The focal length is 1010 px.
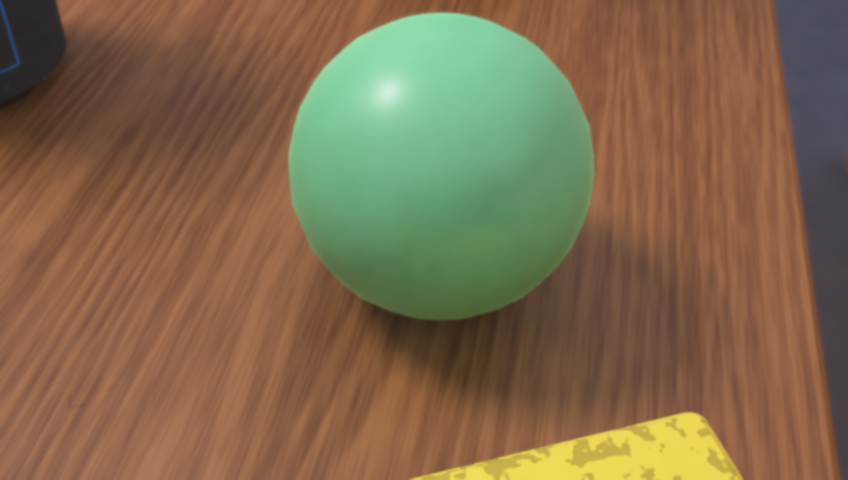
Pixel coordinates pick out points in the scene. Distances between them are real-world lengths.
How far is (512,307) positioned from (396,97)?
6.8cm

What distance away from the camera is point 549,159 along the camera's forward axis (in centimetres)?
19.6

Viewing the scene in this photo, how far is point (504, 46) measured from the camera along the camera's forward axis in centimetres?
20.1

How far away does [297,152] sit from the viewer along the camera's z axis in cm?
20.7

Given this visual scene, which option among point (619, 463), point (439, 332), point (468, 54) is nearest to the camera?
point (619, 463)

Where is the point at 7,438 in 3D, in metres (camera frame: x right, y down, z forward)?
(-0.086, 0.041, 0.208)

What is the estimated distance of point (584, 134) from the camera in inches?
8.18

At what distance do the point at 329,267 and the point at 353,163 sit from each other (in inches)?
1.15

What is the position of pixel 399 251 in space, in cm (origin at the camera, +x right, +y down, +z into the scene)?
(-0.5, 0.2, 19.5)

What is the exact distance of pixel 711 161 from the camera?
0.280 m

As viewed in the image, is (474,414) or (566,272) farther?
(566,272)

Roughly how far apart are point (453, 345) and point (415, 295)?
0.095 ft

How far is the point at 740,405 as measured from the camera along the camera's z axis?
0.710 ft

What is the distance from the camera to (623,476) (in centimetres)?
17.4

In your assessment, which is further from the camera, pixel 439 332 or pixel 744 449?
pixel 439 332

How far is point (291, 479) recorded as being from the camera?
0.201 m

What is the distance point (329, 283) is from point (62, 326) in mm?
62

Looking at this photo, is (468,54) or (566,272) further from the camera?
(566,272)

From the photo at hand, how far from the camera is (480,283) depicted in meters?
0.201

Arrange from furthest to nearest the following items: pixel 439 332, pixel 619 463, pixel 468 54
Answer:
pixel 439 332
pixel 468 54
pixel 619 463

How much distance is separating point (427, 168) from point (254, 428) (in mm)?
67

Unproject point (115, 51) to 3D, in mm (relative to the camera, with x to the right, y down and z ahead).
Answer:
(-98, -60, 319)

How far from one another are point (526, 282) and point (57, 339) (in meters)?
0.107
